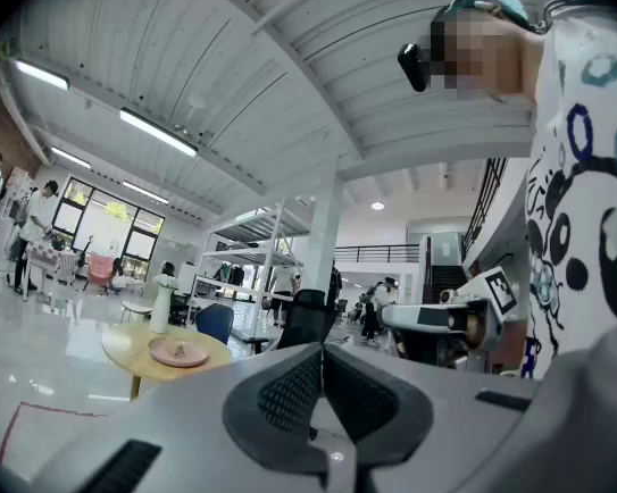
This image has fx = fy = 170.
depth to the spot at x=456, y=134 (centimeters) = 127
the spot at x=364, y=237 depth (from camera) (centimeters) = 730
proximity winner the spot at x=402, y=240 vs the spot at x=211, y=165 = spot at x=211, y=165
